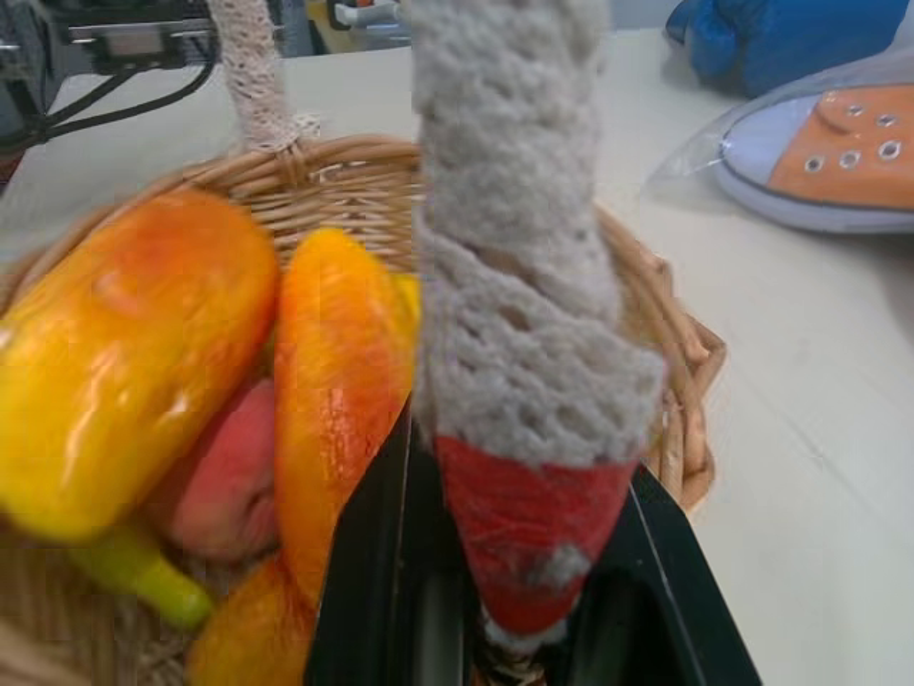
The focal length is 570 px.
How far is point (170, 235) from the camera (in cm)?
15.8
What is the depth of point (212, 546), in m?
0.153
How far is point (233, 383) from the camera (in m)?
0.152
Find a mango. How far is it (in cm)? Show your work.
Location: (140, 335)
Opposite edges: (40, 283), (198, 432)
Span in pixels = √((198 - 40)² + (432 - 283)²) = 217 px
Real span ≈ 5.4 cm
Distance = focal length × real span / span in pixels = 570 × 5.4 / 217 = 14.2 cm
